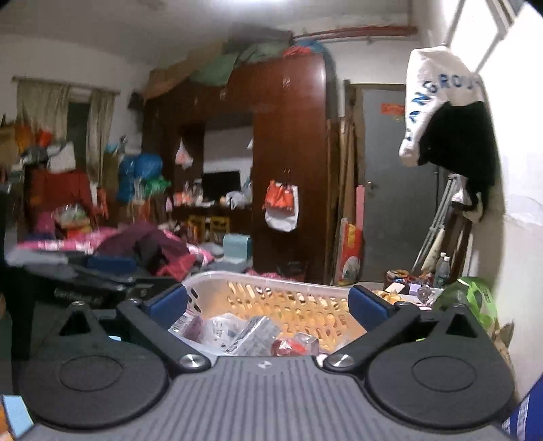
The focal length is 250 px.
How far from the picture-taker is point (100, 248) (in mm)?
1104

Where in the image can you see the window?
(475,30)

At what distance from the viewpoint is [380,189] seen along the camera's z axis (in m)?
2.318

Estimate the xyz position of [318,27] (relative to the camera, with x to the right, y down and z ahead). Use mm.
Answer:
(590, -2397, 2300)

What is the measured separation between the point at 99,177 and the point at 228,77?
230.7 centimetres

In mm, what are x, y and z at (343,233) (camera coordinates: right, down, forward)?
(715, 68, 2397)

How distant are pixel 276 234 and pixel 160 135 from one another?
82.71 inches

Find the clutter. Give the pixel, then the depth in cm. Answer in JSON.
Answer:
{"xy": [68, 217], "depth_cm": 219.4}

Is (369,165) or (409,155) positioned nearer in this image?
(409,155)

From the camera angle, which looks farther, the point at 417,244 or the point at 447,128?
the point at 417,244

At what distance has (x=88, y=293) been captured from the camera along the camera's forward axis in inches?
4.97

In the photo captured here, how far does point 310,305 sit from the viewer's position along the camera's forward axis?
1.167 feet

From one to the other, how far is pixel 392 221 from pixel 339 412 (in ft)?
8.413

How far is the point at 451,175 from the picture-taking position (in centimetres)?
135.3

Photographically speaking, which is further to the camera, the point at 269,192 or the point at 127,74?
the point at 127,74

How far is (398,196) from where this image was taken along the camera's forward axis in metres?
2.247

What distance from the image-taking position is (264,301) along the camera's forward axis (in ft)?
1.245

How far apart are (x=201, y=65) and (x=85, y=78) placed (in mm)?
1850

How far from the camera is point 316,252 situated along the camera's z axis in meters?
2.352
